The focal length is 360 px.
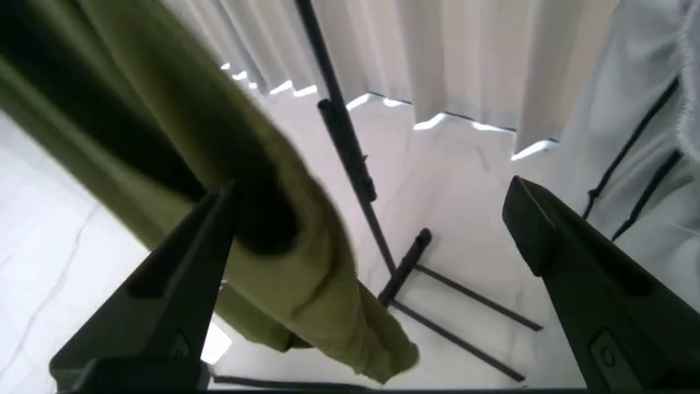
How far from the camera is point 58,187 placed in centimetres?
190.6

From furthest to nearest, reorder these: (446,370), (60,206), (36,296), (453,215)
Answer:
(60,206) > (36,296) > (453,215) > (446,370)

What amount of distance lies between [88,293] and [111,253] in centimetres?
18.5

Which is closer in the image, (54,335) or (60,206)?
(54,335)

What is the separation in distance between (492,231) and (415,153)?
451 millimetres

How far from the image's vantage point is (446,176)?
1.348 meters

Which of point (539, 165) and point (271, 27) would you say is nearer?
point (539, 165)

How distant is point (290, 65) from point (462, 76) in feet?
2.786

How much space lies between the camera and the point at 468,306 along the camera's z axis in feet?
3.487

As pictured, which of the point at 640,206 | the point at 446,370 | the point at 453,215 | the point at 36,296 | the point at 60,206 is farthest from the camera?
the point at 60,206

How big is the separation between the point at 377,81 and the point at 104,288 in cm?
146.8

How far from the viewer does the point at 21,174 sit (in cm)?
206.4

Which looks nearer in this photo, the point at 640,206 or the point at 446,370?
the point at 640,206

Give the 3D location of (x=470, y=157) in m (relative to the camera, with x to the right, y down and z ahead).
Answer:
(0.471, -0.155, 1.372)

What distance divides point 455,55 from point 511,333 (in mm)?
937

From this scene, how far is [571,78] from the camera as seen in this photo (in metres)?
1.058

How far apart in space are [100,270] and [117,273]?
101 mm

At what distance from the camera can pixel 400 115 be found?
159.3 centimetres

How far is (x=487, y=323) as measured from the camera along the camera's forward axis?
3.358ft

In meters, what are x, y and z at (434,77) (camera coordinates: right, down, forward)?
(0.329, -0.462, 1.361)

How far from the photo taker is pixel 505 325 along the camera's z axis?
1.006 meters

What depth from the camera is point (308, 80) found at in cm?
176.9

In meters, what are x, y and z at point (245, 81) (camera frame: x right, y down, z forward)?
(-0.613, -0.680, 2.077)
